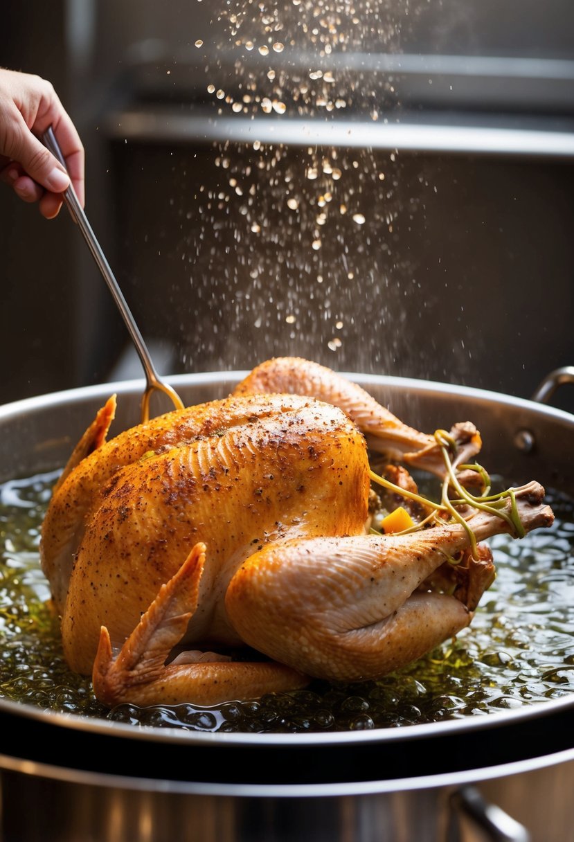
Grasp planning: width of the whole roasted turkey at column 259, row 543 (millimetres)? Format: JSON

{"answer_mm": 249}

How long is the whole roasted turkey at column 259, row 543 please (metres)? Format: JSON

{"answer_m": 0.410}

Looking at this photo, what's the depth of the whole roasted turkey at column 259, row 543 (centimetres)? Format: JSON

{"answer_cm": 120.7}

